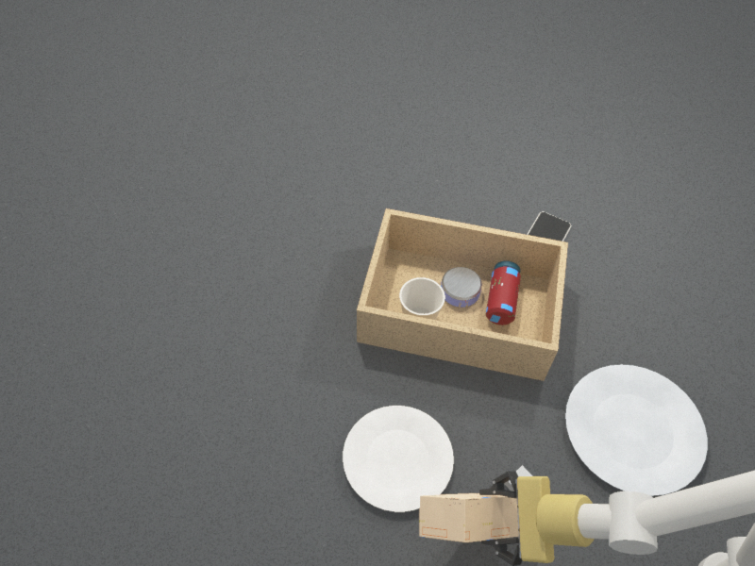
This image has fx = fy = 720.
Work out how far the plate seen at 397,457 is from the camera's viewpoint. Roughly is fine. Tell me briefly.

1.3 meters.

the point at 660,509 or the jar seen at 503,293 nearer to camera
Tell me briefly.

The point at 660,509, it seems.

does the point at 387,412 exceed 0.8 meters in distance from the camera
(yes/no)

Yes

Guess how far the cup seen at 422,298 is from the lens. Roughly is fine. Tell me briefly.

Roughly 1.5 meters from the viewpoint.

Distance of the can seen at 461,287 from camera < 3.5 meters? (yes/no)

Yes

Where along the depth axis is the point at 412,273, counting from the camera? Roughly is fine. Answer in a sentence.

The depth is 1.6 meters.

